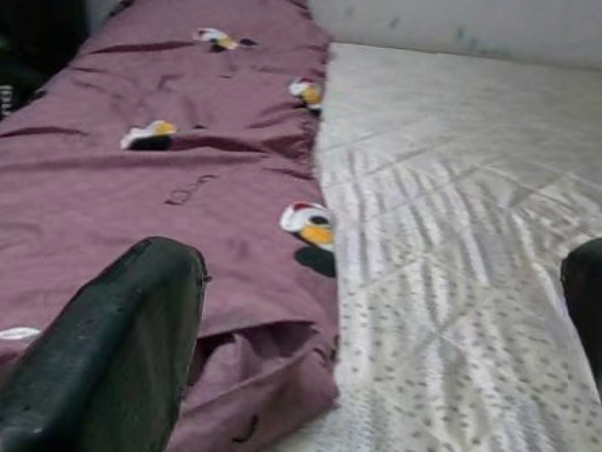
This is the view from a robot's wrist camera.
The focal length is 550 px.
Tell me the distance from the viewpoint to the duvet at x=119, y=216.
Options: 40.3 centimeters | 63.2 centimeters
63.2 centimeters
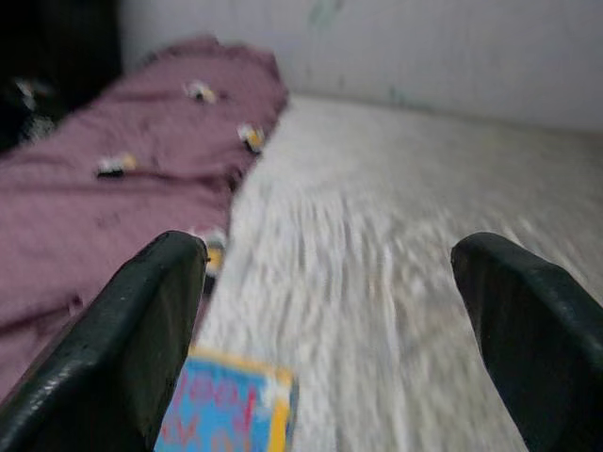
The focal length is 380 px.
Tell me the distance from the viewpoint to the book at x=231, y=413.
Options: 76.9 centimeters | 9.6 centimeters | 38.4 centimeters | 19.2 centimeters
38.4 centimeters
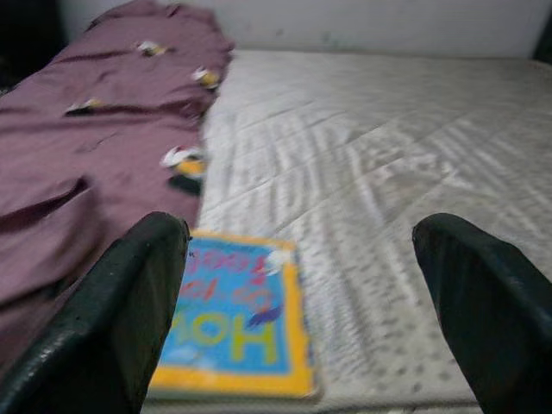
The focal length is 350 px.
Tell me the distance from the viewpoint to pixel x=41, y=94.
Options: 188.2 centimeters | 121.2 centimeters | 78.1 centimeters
78.1 centimeters
